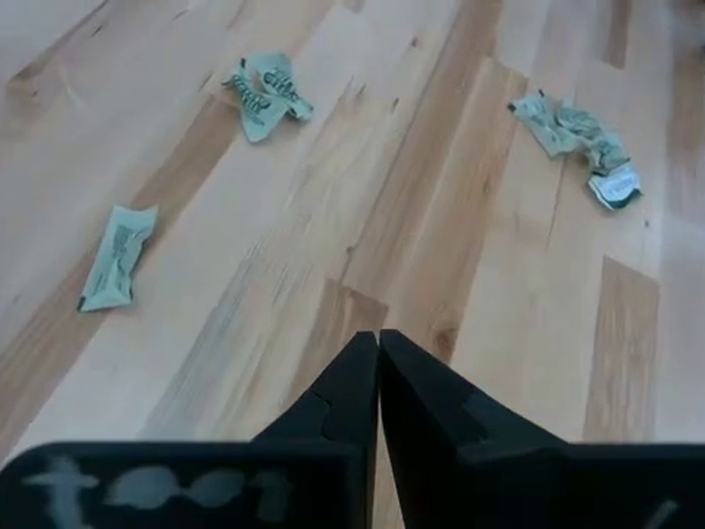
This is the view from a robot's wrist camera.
| camera depth of the spot at pixel (153, 343) (millimeters) | 231 |
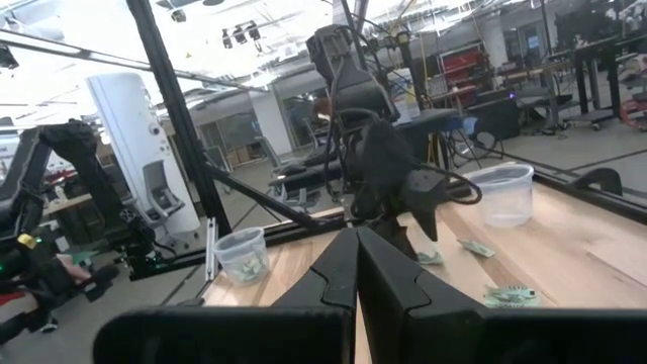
| camera depth of the spot at pixel (421, 327) (millimeters) | 53 |
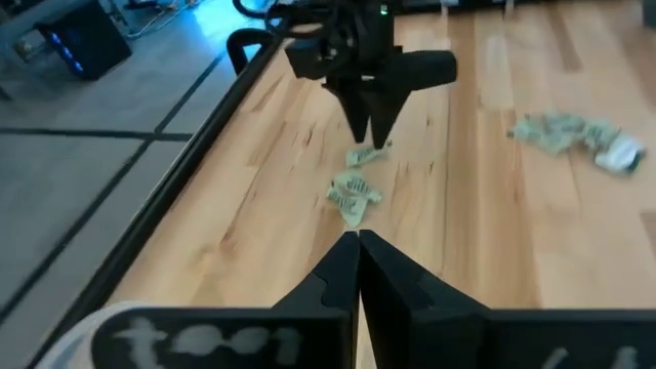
| camera depth of the spot at pixel (123, 176) (millimeters) | 1959 |
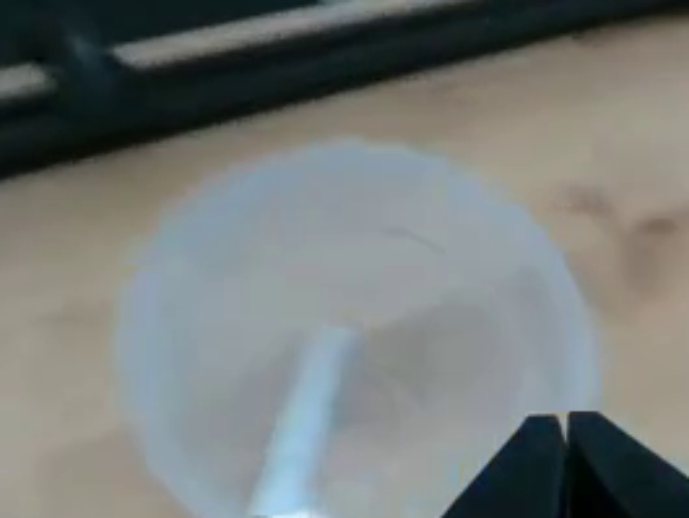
| camera depth of the spot at pixel (159, 201) (millimeters) | 298 |
